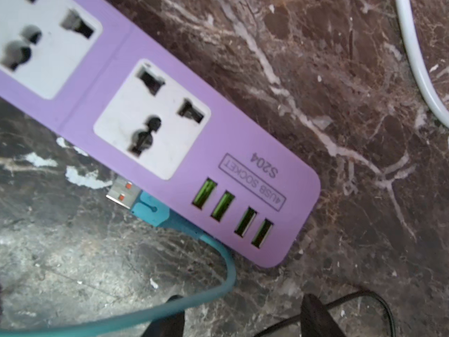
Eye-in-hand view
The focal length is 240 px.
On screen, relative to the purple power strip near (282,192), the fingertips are lower.
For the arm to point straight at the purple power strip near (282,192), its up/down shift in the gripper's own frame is 3 centimeters up.
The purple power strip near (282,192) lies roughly 5 centimeters from the fingertips.
